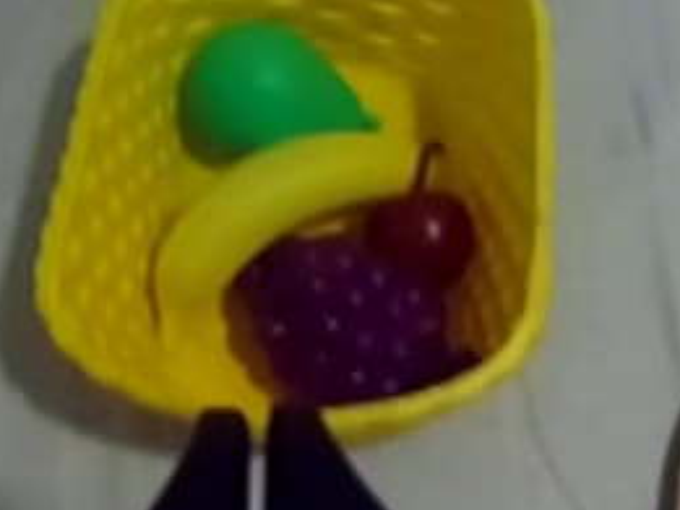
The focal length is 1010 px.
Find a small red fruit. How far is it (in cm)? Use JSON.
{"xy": [423, 235], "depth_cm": 42.9}
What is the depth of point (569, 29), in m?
0.529
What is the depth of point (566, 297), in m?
0.456
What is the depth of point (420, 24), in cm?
48.0
